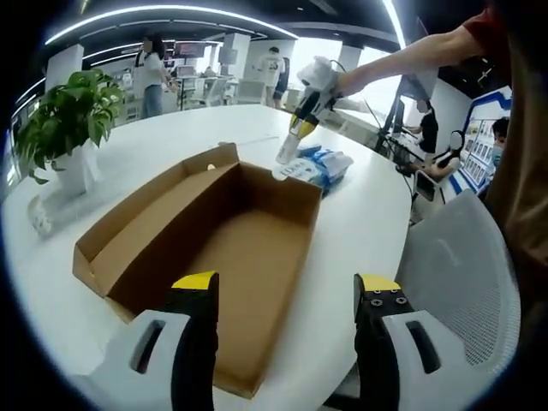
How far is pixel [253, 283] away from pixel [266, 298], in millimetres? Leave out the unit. 28
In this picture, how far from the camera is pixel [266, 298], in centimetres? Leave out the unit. 21.5
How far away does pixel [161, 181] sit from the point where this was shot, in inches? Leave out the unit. 11.8
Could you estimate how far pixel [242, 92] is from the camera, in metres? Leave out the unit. 2.784
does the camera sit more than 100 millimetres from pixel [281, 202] Yes.
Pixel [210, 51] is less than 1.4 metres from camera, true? No.
